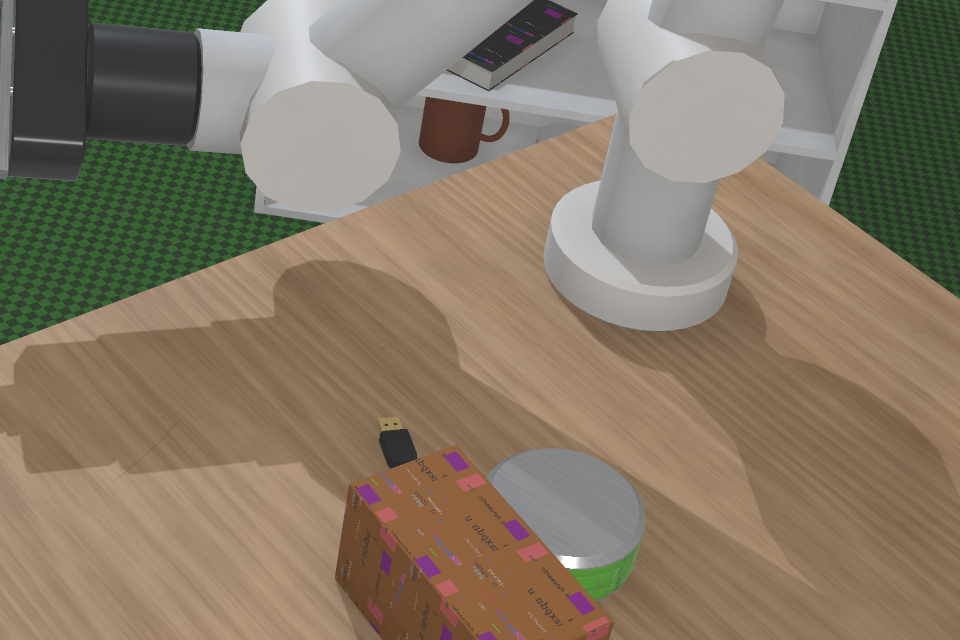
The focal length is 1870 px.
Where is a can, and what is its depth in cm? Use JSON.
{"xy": [576, 512], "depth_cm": 94.5}
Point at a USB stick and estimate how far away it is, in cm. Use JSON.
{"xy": [395, 442], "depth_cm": 100.2}
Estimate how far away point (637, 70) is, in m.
1.026
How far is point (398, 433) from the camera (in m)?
1.007
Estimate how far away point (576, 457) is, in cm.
97.6
